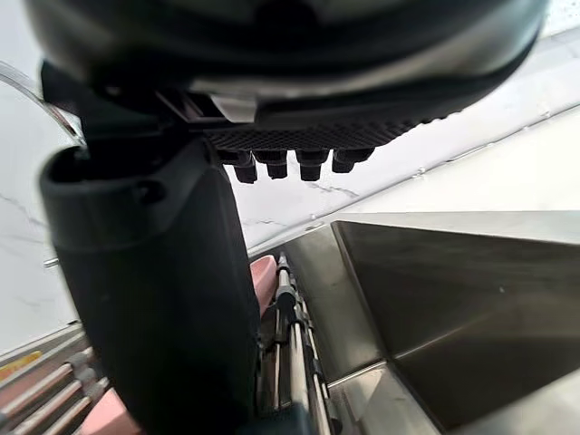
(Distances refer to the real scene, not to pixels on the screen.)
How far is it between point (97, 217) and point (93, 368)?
0.258 meters

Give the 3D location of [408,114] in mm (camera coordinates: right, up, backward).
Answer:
(26, 25, -62)

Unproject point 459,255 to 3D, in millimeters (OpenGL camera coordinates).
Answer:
(82, -17, -137)

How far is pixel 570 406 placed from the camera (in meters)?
0.092

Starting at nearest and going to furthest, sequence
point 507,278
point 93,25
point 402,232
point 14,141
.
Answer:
point 93,25
point 507,278
point 402,232
point 14,141

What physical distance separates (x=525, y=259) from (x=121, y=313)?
126 mm

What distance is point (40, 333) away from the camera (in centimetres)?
48.6

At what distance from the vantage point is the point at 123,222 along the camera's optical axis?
4.7 cm

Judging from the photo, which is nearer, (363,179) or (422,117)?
(422,117)

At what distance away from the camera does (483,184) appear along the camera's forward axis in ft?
1.723

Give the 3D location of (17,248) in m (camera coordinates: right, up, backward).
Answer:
(-0.491, -0.048, -0.477)

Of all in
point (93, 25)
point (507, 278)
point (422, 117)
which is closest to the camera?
point (93, 25)

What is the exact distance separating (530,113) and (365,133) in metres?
0.633

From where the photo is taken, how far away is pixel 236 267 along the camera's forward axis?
0.216 feet

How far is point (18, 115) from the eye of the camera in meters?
0.459

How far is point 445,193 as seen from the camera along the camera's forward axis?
0.523 m

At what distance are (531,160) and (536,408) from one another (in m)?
0.596

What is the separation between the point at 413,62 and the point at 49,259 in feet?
2.086

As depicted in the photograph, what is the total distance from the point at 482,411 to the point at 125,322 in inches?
8.72

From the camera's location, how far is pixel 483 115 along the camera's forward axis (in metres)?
0.505

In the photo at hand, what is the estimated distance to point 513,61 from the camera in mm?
51

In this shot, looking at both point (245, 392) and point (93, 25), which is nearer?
point (93, 25)

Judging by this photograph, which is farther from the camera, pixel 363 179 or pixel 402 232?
pixel 363 179
